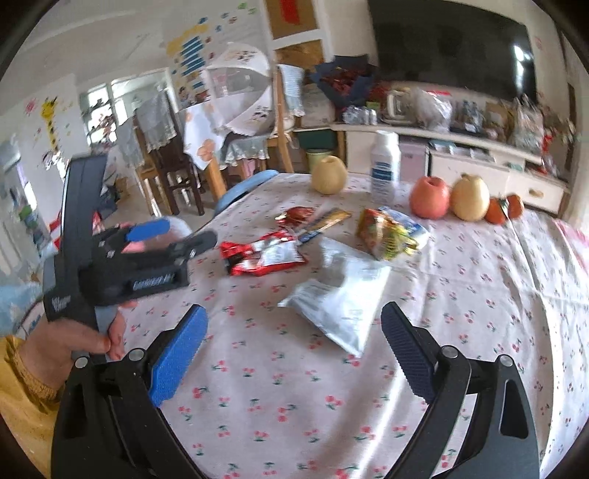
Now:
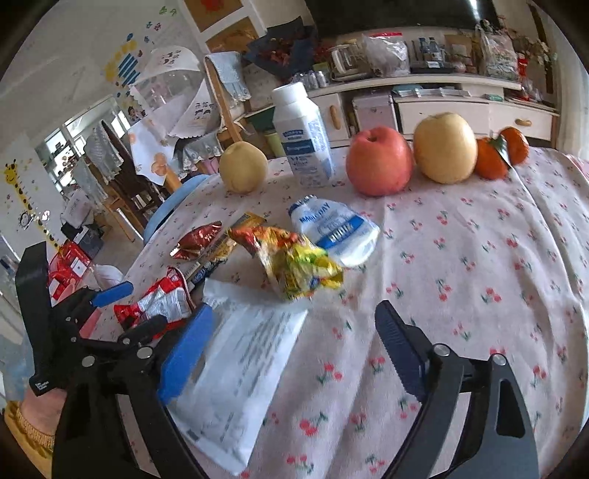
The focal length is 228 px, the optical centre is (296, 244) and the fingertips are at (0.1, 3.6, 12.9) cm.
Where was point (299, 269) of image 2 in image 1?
[398, 237]
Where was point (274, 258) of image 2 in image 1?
[384, 230]
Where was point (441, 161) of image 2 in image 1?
[465, 206]
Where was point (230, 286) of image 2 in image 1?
[341, 244]
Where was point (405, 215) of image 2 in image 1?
[441, 232]
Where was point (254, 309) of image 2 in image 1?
[359, 259]
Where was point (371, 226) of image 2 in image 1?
[425, 231]
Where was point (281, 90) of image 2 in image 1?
[383, 134]
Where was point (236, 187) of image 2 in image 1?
[324, 188]
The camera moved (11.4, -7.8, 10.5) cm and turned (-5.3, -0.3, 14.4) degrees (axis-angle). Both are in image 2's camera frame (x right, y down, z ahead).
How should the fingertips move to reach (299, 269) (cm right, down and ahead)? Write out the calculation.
Match in image 1: (398, 237)
Lens distortion: too large to triangulate
Estimated depth ≈ 14.7 cm
Right of the camera = (x − centre x) × depth / focal length = (299 − 296) × 14.7 / 228 = 0.2 cm
Down from the camera = (y − centre y) × depth / focal length = (269 − 244) × 14.7 / 228 = 1.6 cm
Offset = (right, down, depth) − fingertips = (0.2, 1.6, 14.7) − (0.1, 3.6, 12.9) = (0.1, -2.0, 1.8) cm
If I closed now, would that point be between the fingertips? no
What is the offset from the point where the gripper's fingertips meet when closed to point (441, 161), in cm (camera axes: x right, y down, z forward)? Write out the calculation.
Match in image 1: (465, 206)
Lens distortion: too large to triangulate
Estimated depth ≈ 19.1 cm
Right of the camera ≈ 15.2 cm
Down from the camera ≈ -8.6 cm
Offset = (right, down, depth) − fingertips = (15.2, -8.6, 19.1) − (0.1, 3.6, 12.9) = (15.1, -12.2, 6.2) cm
If I closed now, would that point be between the fingertips? no
